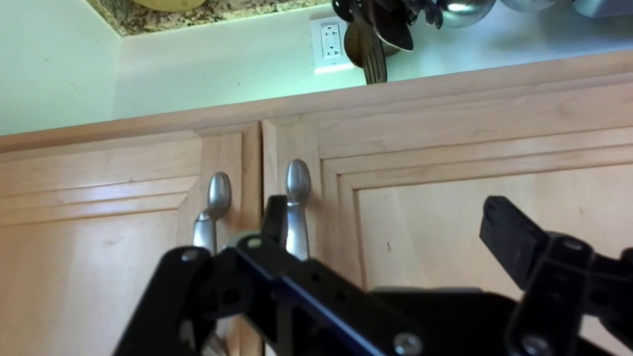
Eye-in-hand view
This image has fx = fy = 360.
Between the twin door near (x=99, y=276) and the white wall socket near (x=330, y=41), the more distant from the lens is the white wall socket.
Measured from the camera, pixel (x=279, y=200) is 14.8 cm away.
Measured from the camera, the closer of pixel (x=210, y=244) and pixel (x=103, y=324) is pixel (x=210, y=244).
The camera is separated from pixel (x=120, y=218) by 25.0 cm.
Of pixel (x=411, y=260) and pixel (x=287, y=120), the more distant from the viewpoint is pixel (x=287, y=120).
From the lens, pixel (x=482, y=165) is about 22.1 cm away.
